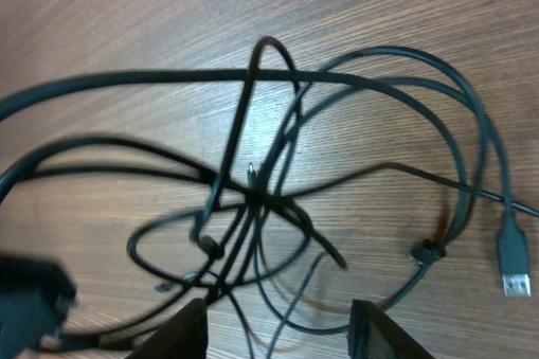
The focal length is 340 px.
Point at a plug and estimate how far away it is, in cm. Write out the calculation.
Pixel: (511, 239)
Endpoints: (508, 214), (518, 296)
Apparent span = sqrt((518 - 508)^2 + (296 - 214)^2) = 83 px
Real span: about 4.7 cm
Distance = focal length * real span / apparent span = 340 * 4.7 / 83 = 19.3 cm
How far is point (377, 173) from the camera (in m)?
0.231
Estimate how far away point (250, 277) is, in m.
0.299
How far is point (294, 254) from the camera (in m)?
0.272
